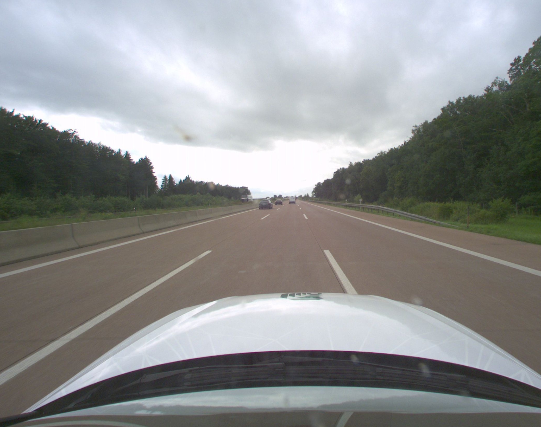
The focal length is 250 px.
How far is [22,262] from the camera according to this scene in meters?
7.32

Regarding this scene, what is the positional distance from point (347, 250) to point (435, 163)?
177 ft

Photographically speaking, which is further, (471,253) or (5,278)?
(471,253)

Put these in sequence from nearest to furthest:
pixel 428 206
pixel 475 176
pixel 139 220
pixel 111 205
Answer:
pixel 139 220
pixel 428 206
pixel 475 176
pixel 111 205

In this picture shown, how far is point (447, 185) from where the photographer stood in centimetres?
4589

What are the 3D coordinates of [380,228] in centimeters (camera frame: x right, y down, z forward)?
(547, 74, 1198)

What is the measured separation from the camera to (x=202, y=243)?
9.36 meters

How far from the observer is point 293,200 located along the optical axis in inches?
3131

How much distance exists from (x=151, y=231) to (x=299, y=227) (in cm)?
741

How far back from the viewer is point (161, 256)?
24.4 feet

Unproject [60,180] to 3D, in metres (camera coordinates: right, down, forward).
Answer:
(-57.57, -9.36, 76.63)

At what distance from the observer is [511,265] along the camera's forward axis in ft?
16.7

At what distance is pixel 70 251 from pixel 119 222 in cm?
298

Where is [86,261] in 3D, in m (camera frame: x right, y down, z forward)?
(-4.61, 1.18, 7.08)

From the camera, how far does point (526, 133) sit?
28628 millimetres

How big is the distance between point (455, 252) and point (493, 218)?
18163mm

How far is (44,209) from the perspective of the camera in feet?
164

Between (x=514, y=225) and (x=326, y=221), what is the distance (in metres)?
14.4

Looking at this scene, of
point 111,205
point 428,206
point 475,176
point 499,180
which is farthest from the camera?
point 111,205

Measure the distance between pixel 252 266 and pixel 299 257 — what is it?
52.0 inches

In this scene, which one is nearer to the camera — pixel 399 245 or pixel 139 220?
pixel 399 245

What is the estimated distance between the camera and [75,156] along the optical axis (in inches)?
3172

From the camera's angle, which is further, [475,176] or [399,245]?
[475,176]
